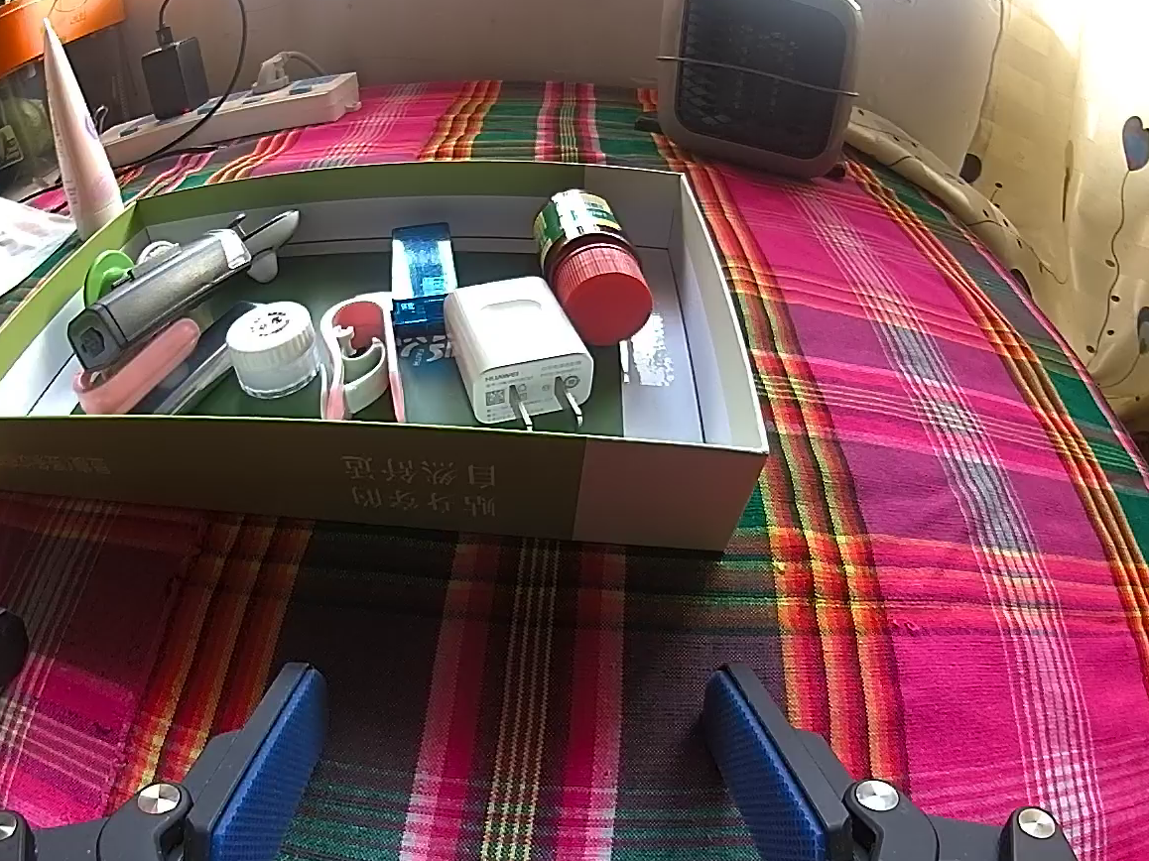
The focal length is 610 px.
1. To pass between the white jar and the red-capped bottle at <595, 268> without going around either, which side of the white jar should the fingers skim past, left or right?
Right
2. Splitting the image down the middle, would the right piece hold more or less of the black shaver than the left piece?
Less
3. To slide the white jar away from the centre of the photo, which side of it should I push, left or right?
Right
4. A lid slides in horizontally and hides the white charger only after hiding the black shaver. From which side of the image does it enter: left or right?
Left
